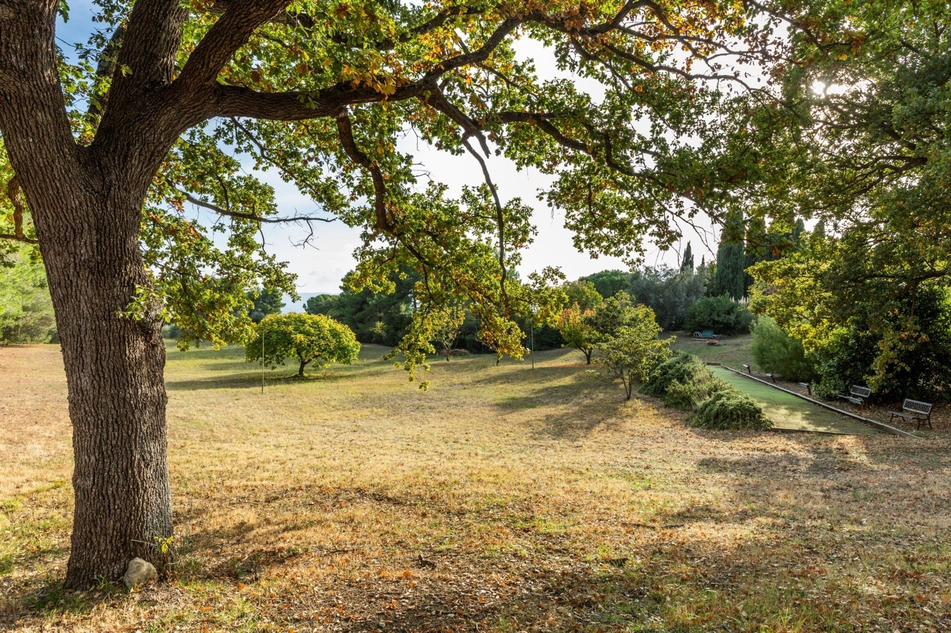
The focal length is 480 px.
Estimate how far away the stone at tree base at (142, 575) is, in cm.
421.9
